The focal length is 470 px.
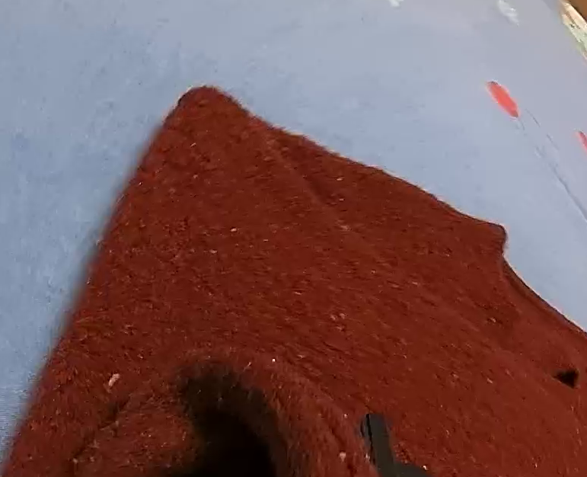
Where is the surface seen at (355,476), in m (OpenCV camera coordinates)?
(0.010, 0.041, 0.074)

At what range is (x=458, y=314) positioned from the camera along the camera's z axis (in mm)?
209

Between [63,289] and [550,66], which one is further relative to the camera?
[550,66]

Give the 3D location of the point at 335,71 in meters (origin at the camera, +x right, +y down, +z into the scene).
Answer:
(0.026, -0.111, 0.299)

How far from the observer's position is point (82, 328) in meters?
0.150

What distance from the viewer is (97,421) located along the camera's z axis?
13.1cm

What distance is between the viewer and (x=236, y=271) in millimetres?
174

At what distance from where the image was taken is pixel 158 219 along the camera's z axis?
0.178 meters

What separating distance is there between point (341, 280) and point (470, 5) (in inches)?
20.89

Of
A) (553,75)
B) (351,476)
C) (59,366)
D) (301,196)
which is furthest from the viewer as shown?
(553,75)

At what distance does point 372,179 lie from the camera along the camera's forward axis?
234 mm

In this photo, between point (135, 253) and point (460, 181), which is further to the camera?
point (460, 181)

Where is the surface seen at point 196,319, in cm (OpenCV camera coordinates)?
(-3.4, 2.7, 16.1)

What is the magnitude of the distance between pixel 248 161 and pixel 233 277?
0.056m

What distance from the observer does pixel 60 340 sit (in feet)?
0.486

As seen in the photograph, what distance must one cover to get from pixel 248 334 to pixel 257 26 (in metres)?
0.206

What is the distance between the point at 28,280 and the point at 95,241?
3.1 centimetres

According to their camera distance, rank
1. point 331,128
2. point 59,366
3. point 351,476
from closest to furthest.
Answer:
point 351,476, point 59,366, point 331,128

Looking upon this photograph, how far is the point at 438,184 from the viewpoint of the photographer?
11.90 inches

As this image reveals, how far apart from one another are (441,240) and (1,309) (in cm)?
20.6

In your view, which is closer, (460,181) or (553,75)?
(460,181)

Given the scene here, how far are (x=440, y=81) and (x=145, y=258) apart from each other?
0.306 m

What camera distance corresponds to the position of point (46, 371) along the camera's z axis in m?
0.139
